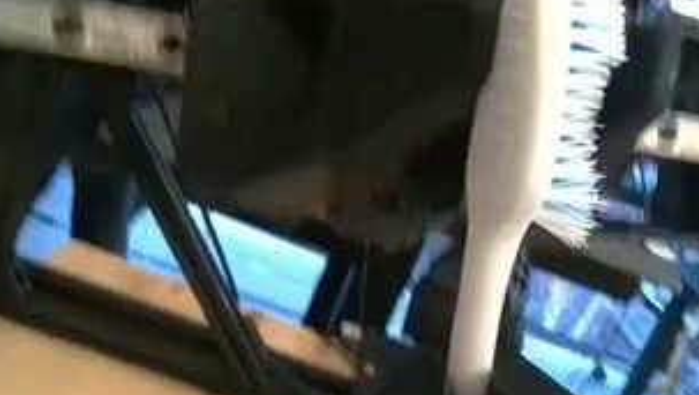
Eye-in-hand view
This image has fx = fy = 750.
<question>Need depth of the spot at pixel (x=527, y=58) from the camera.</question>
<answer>9.2 cm</answer>
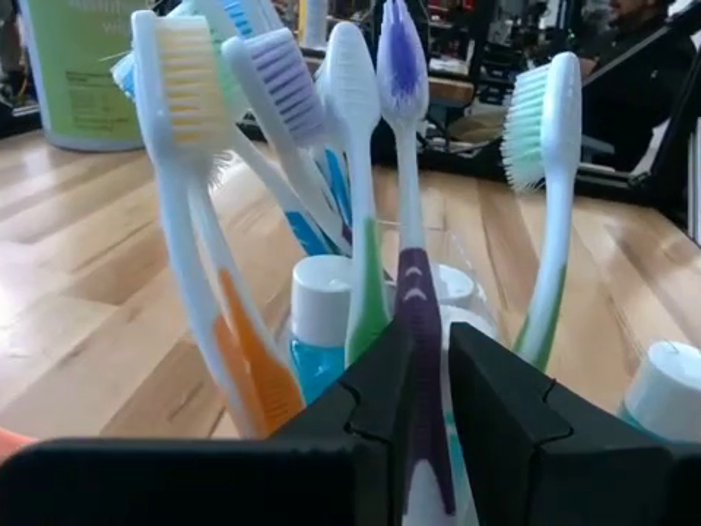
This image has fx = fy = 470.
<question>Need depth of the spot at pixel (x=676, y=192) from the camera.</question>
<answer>52.4 cm</answer>
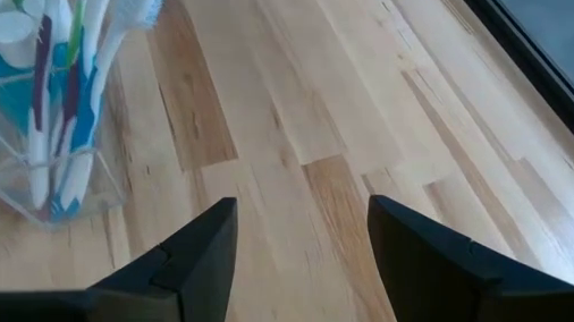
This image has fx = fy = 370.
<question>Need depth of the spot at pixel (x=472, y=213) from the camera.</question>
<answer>29.4 cm</answer>
